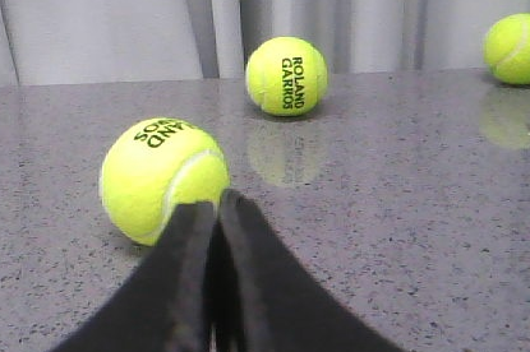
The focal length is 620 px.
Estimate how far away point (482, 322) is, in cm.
26.6
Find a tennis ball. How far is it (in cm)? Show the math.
Pixel: (164, 179)
Endpoints: (105, 208), (214, 140)
Apparent span = sqrt((214 - 105)^2 + (208 - 140)^2) = 128 px
Physical span: about 6.7 cm
Distance from the camera = focal length * physical span / apparent span = 620 * 6.7 / 128 = 32.5 cm
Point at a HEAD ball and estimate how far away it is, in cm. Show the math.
Pixel: (524, 49)
Endpoints: (522, 13), (522, 86)
Apparent span = 86 - 13 = 73 px
Physical span: about 6.6 cm
Distance from the camera = focal length * physical span / apparent span = 620 * 6.6 / 73 = 56.1 cm
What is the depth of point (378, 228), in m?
0.34
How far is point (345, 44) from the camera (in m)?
0.67
